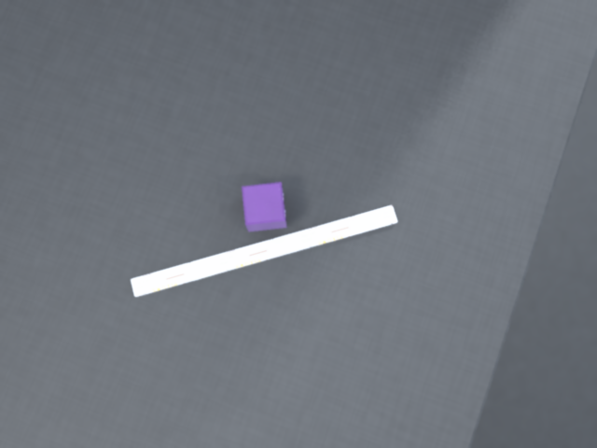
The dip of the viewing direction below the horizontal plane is 79°.
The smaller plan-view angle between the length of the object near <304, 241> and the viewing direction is 78°.
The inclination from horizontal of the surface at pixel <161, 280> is 0°.
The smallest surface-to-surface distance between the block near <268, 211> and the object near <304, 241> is 0.6 centimetres.
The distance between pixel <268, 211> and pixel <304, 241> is 3.5 centimetres.
